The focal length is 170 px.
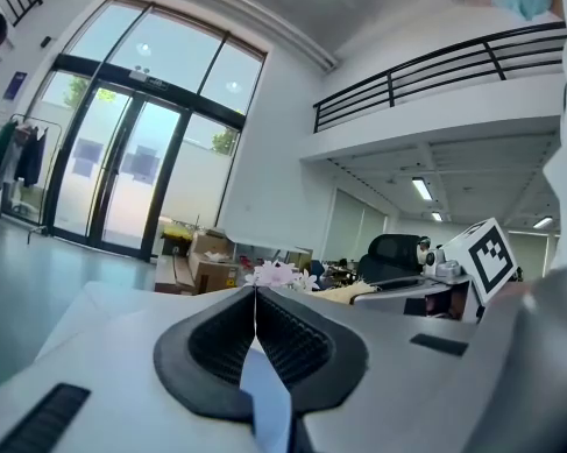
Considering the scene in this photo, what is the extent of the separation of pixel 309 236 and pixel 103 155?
147.99 inches

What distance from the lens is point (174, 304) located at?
1.427 feet

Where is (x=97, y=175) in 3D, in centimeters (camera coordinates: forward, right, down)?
(150.8, -249.3, -61.3)

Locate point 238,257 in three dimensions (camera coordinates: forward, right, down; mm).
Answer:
(2212, -573, 414)

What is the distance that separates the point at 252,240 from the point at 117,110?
280.4 cm

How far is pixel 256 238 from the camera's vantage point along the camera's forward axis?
278.2 centimetres

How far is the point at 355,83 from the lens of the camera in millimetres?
2554

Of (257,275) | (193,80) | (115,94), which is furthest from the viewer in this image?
(193,80)

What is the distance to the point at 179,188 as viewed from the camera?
2.268m

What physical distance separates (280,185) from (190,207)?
1527 mm

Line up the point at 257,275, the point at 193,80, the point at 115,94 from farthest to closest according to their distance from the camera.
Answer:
1. the point at 193,80
2. the point at 115,94
3. the point at 257,275

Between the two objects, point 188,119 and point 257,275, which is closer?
point 257,275

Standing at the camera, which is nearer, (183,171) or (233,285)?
(233,285)

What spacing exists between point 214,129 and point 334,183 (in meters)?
2.712

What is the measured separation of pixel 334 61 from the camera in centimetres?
283.9

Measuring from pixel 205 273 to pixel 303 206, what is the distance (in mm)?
2193

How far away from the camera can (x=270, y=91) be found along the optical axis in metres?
2.604

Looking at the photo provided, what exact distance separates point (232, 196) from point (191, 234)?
0.819m

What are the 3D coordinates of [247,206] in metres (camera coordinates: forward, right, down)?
(2.668, -0.556, -0.303)

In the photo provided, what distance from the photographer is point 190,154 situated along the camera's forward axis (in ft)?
7.464

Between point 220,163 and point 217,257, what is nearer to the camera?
point 217,257

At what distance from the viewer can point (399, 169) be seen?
10.194 feet

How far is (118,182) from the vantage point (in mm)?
1719
